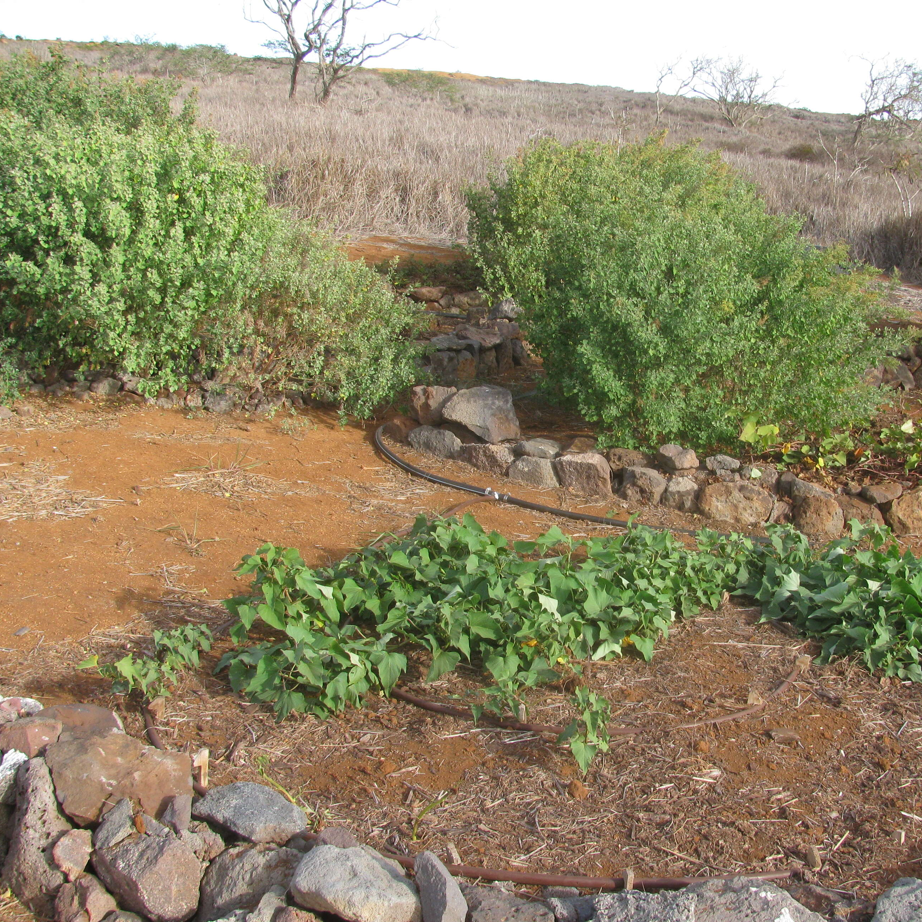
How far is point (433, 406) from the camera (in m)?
5.941
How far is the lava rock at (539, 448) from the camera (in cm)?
557.0
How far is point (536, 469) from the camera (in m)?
5.477
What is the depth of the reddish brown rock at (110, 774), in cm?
243.8
